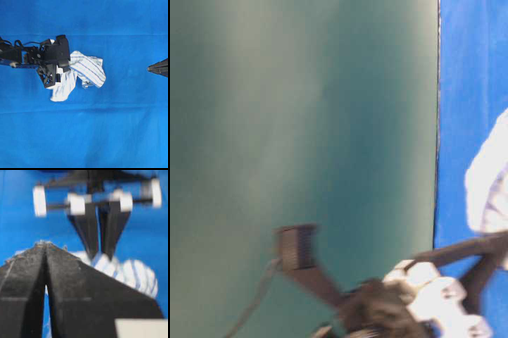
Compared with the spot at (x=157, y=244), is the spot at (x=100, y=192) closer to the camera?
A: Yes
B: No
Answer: A
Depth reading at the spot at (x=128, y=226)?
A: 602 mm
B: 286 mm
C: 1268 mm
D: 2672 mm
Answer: A
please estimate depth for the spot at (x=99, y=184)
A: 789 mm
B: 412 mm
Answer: B
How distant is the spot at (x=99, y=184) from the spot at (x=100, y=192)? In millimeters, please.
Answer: 9 mm
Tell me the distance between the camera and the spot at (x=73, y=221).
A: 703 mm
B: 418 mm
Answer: B
